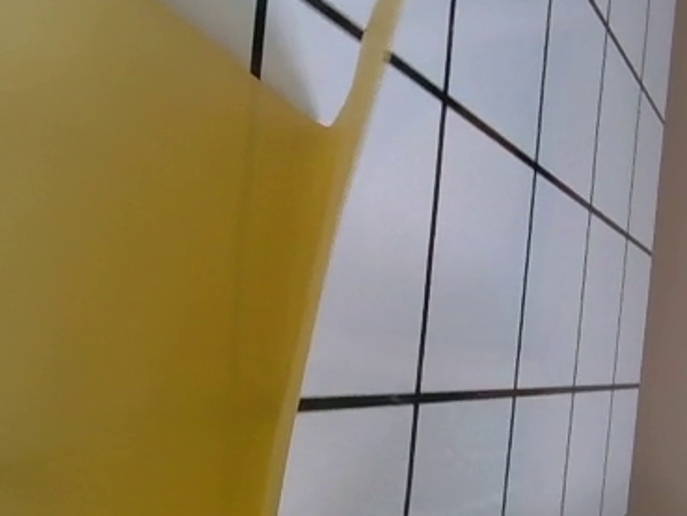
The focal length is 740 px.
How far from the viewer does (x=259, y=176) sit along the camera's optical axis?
0.169 meters

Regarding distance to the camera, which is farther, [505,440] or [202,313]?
[505,440]

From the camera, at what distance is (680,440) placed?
0.635 meters

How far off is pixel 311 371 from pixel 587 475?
0.322 m

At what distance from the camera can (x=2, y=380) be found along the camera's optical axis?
0.112 metres

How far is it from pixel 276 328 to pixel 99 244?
5.7 centimetres

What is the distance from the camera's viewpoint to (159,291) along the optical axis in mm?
143

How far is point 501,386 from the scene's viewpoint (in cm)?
31.6

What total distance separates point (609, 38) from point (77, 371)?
396mm

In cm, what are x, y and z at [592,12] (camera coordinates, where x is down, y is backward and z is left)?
(-12.5, -40.8, -12.6)

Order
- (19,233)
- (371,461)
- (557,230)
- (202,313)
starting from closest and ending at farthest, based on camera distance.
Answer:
(19,233) < (202,313) < (371,461) < (557,230)

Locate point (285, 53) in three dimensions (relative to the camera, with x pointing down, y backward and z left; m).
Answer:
(-0.048, -0.178, 0.014)

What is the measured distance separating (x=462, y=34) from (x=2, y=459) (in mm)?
211

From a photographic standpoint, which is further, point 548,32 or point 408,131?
point 548,32

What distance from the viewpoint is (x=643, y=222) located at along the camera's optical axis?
551mm

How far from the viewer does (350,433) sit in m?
0.209

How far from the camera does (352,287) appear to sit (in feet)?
0.683

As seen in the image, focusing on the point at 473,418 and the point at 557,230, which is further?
the point at 557,230

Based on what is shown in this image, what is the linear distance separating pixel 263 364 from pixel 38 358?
0.206 feet

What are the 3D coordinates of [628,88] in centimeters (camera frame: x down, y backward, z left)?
(-10.3, -49.0, -17.5)

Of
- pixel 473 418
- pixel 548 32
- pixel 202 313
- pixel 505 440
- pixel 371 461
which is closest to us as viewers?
pixel 202 313

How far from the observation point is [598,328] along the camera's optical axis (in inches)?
17.93

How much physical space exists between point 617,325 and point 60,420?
44.0 cm
